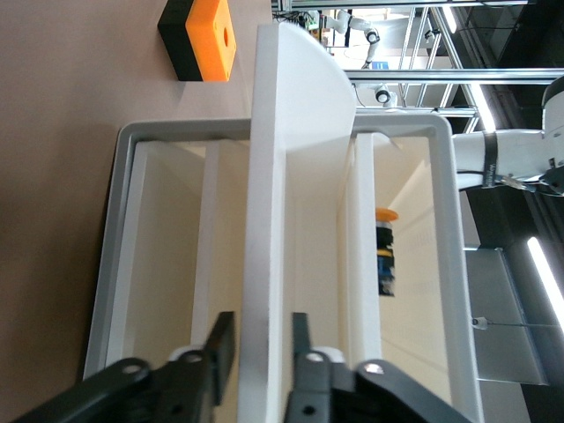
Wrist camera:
[request] Depth to the spot at pixel (285, 409), please. Answer in millimetres. Digits only.
[reply] 86
[request] Quick one: the spot at pixel (441, 375) or the spot at pixel (25, 172), which is farther out from the camera?
[reply] spot at pixel (441, 375)
[request] Which sits further from the lens, the spot at pixel (25, 66) or the spot at pixel (196, 389)?
[reply] spot at pixel (25, 66)
[request] Estimate depth: the spot at pixel (436, 308). Answer in millimetres. Digits only.
[reply] 276
[request] How much distance separates the camera from the spot at pixel (330, 129)? Answer in millimetres. Digits only.
[reply] 229
